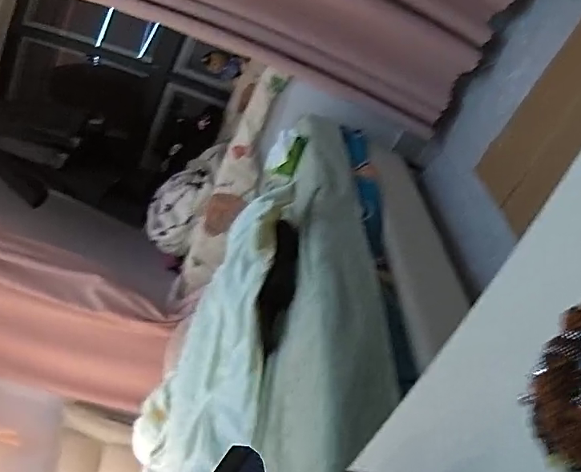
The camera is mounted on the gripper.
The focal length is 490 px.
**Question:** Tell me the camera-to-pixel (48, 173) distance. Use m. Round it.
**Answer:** Around 2.2 m.

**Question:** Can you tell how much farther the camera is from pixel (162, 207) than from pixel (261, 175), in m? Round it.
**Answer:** Around 0.3 m.

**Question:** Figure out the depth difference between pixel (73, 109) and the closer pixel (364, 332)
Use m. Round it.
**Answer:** Around 1.7 m.

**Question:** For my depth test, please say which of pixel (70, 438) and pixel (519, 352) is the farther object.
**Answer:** Pixel (70, 438).

